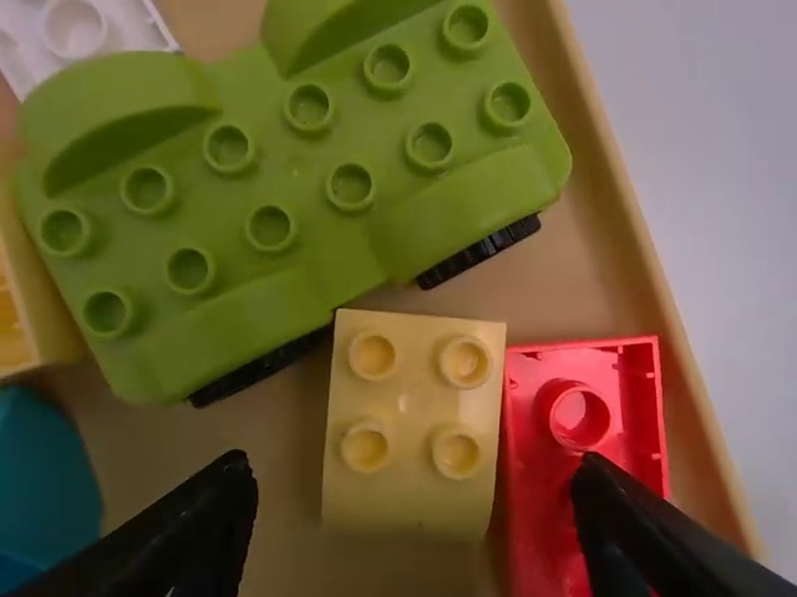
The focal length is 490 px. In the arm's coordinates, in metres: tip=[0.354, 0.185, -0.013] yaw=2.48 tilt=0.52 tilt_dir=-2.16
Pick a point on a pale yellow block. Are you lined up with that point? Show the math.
Pale yellow block: pixel (411, 453)
Where the gripper would land: (411, 479)
Error right in the picture ≈ 0.000 m
Error up in the picture ≈ 0.006 m
Picture right, in the arm's axes = (cos(yaw), sin(yaw)) = (cos(2.48), sin(2.48)) = (-0.789, 0.614)
Picture up, in the arm's axes = (-sin(yaw), cos(yaw)) = (-0.614, -0.789)
Move = error right · picture right + error up · picture up = 0.000 · (-0.789, 0.614) + 0.006 · (-0.614, -0.789) = (-0.004, -0.005) m
Target = tip + move = (0.354, 0.185) + (-0.004, -0.005) = (0.350, 0.180) m
Distance to move = √((-0.004)² + (-0.005)²) = 0.006 m
Lined up (within 0.02 m)? 0.006 < 0.02, so yes
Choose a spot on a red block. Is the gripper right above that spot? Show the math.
Red block: pixel (579, 397)
Where the gripper would land: (411, 479)
Error right in the picture ≈ 0.035 m
Error up in the picture ≈ 0.016 m
Picture right, in the arm's axes = (cos(yaw), sin(yaw)) = (cos(2.48), sin(2.48)) = (-0.789, 0.614)
Picture up, in the arm's axes = (-sin(yaw), cos(yaw)) = (-0.614, -0.789)
Move = error right · picture right + error up · picture up = 0.035 · (-0.789, 0.614) + 0.016 · (-0.614, -0.789) = (-0.037, 0.009) m
Target = tip + move = (0.354, 0.185) + (-0.037, 0.009) = (0.317, 0.194) m
Distance to move = √((-0.037)² + 0.009²) = 0.038 m
Lined up (within 0.02 m)? 0.038 ≥ 0.02, so no
